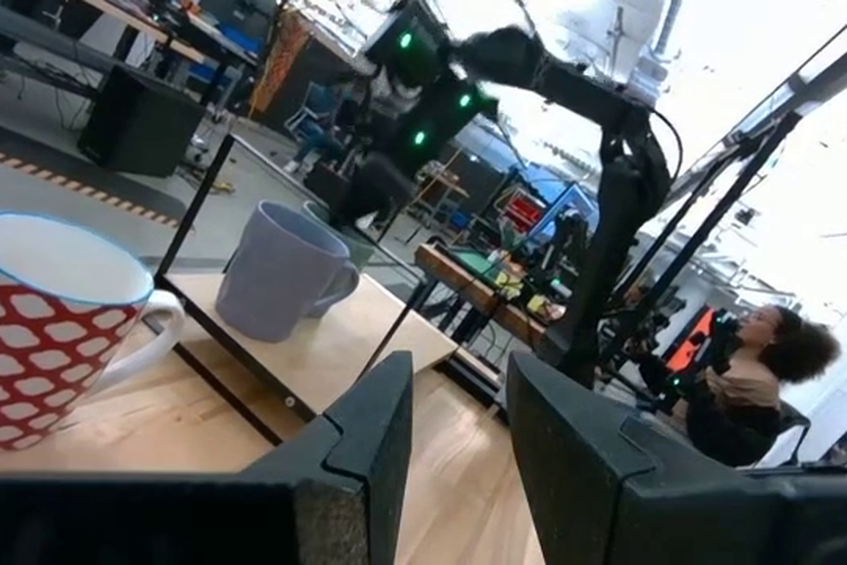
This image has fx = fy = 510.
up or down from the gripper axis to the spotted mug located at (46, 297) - down
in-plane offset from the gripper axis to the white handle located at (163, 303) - 162 millimeters to the left, 56 millimeters down
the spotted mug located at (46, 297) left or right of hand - left
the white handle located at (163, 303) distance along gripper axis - 180 millimeters
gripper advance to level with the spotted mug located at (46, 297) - 113 millimeters
